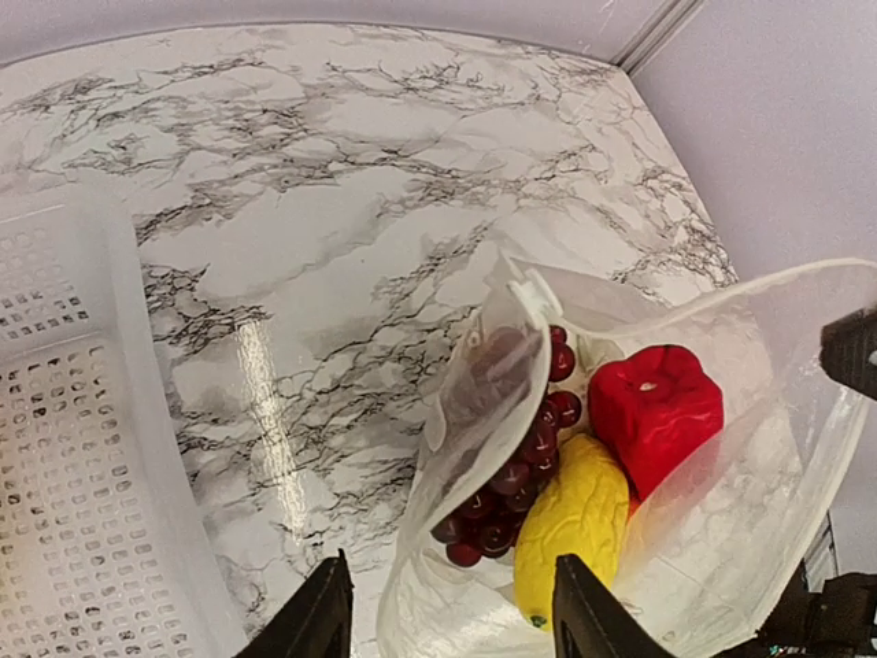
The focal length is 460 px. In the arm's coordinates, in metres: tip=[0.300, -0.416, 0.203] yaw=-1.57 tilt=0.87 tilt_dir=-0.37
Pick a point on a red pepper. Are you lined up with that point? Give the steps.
Red pepper: at (655, 410)
Going straight down, the gripper lands at: (330, 530)
Gap right in the picture ~ 0.137 m
Gap up in the picture ~ 0.057 m
Picture right, in the arm's axes = (cos(yaw), sin(yaw)) = (cos(-1.57), sin(-1.57)) = (0.001, -1.000)
Picture up, in the arm's axes = (-sin(yaw), cos(yaw)) = (1.000, 0.001)
Move = gap right * picture right + gap up * picture up = 0.137 * (0.001, -1.000) + 0.057 * (1.000, 0.001) = (0.057, -0.137) m
Target = tip + move = (0.300, -0.416) + (0.057, -0.137) = (0.357, -0.553) m
Length of the move = sqrt(0.057**2 + (-0.137)**2) = 0.148 m
Lined up (within 0.02 m)? 0.148 >= 0.02, so no
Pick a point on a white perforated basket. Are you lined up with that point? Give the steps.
White perforated basket: at (111, 575)
Going straight down, the gripper lands at: (330, 530)
Gap right in the picture ~ -0.136 m
Gap up in the picture ~ -0.039 m
Picture right, in the arm's axes = (cos(yaw), sin(yaw)) = (cos(-1.57), sin(-1.57)) = (0.001, -1.000)
Picture up, in the arm's axes = (-sin(yaw), cos(yaw)) = (1.000, 0.001)
Move = gap right * picture right + gap up * picture up = -0.136 * (0.001, -1.000) + (-0.039) * (1.000, 0.001) = (-0.039, 0.136) m
Target = tip + move = (0.300, -0.416) + (-0.039, 0.136) = (0.261, -0.280) m
Length of the move = sqrt((-0.039)**2 + 0.136**2) = 0.141 m
Lined up (within 0.02 m)? 0.141 >= 0.02, so no
